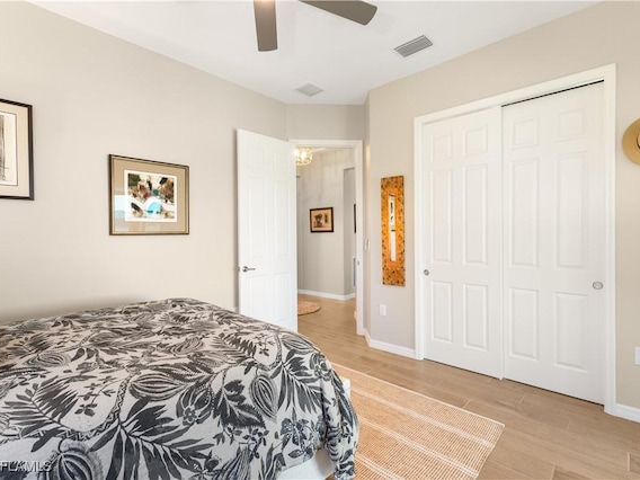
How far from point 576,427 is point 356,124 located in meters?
3.34

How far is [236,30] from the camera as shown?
2411 millimetres

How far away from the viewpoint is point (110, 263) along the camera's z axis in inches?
97.4

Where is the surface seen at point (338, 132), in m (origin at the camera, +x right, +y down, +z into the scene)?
(0.23, -1.27, 3.80)

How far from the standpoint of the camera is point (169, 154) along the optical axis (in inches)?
110

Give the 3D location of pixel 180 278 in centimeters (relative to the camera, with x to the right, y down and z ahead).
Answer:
(-121, 34, 288)

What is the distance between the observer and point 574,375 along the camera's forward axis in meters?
2.25

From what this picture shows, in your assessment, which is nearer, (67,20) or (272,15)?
(272,15)

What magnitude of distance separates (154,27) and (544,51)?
2.84 m

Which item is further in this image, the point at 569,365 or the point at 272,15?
the point at 569,365

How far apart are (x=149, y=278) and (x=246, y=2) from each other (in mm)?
2126

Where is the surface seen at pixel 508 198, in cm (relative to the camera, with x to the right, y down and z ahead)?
(152, -33, 252)

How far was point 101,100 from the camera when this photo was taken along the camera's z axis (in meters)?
2.43

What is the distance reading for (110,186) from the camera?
2473mm

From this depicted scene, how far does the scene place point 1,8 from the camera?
2.04 m

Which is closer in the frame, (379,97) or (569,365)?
(569,365)

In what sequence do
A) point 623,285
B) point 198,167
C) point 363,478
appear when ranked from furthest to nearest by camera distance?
point 198,167, point 623,285, point 363,478

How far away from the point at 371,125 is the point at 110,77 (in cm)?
228

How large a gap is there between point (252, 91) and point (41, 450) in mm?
3323

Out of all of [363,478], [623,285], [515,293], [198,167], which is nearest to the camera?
[363,478]

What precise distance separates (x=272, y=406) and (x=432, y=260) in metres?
2.22

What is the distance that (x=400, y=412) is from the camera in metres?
2.13

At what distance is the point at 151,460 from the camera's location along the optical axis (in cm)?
92
